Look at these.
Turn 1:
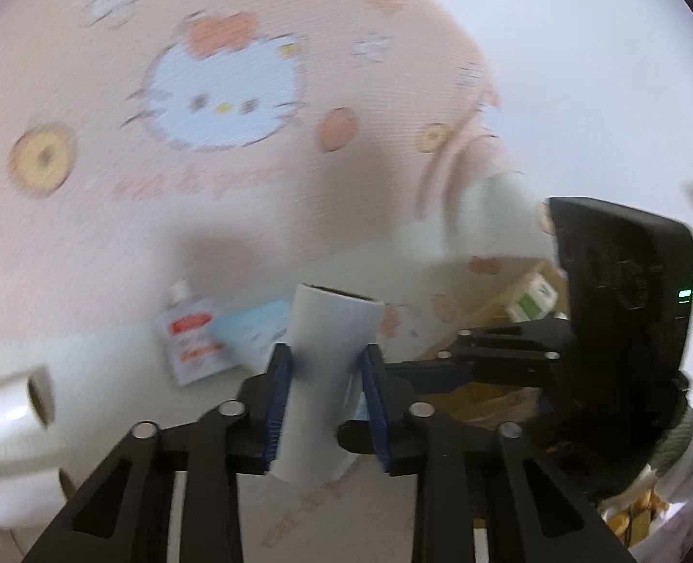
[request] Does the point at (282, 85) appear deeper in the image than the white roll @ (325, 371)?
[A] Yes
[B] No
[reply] A
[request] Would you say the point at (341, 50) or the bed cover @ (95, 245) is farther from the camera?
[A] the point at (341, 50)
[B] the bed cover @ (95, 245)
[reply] A
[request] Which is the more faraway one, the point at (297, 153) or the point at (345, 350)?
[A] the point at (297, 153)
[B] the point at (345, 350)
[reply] A
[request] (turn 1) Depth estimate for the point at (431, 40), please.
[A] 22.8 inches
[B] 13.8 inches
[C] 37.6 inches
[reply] B
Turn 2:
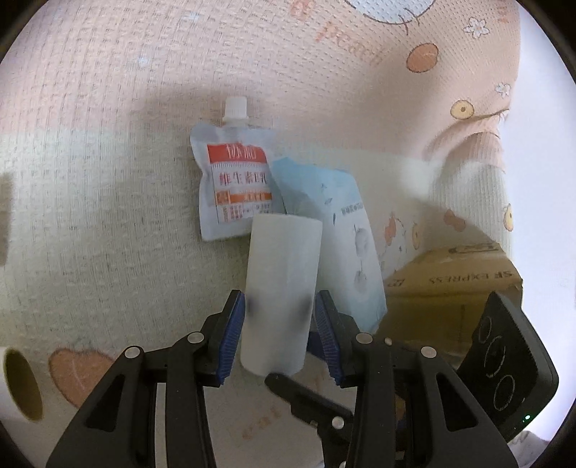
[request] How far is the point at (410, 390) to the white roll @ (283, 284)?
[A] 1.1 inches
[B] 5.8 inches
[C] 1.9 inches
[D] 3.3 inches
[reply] D
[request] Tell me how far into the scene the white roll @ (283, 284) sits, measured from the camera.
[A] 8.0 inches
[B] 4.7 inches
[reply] B
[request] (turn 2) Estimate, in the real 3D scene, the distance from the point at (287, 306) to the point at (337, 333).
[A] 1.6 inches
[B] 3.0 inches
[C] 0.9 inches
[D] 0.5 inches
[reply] A
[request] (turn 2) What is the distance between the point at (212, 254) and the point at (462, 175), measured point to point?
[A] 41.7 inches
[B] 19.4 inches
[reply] B
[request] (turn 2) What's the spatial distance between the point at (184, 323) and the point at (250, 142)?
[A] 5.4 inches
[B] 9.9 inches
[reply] A
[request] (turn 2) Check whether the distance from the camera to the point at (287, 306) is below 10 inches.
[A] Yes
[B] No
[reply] A
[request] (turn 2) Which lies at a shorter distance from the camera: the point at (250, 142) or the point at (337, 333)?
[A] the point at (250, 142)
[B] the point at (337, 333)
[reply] B
